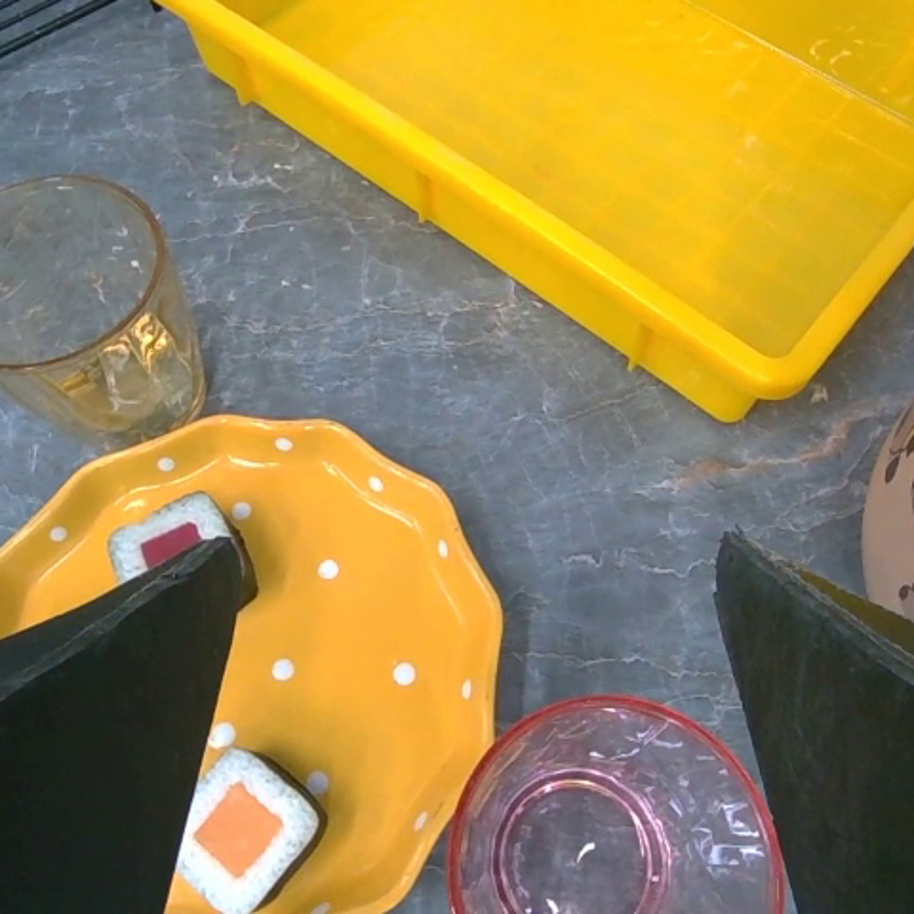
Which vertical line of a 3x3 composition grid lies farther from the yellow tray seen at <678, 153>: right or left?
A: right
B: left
B
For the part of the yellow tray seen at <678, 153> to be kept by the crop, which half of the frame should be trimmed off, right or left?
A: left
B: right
A
